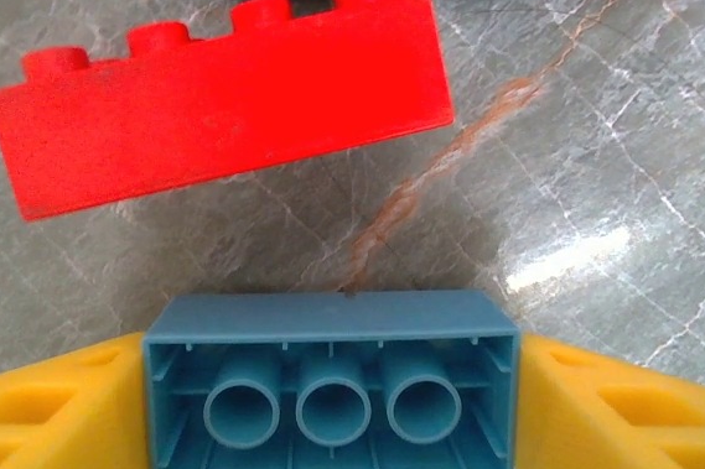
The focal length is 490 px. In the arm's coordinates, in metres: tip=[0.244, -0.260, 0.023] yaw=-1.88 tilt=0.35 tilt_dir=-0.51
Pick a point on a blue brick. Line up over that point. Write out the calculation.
Blue brick: pixel (372, 381)
Going straight down, the gripper lands at: (332, 358)
Offset right in the image ≈ 0.007 m
Offset up in the image ≈ -0.001 m
Image right, in the arm's axes = (cos(yaw), sin(yaw)) = (cos(-1.88), sin(-1.88)) = (-0.304, -0.953)
Image up, in the arm's axes = (-sin(yaw), cos(yaw)) = (0.953, -0.304)
Move = offset right · image right + offset up · image up = 0.007 · (-0.304, -0.953) + (-0.001) · (0.953, -0.304) = (-0.003, -0.006) m
Target = tip + move = (0.244, -0.260) + (-0.003, -0.006) = (0.241, -0.266) m
Length of the move = √((-0.003)² + (-0.006)²) = 0.007 m
Already lined up (within 0.02 m)? 0.007 < 0.02, so yes
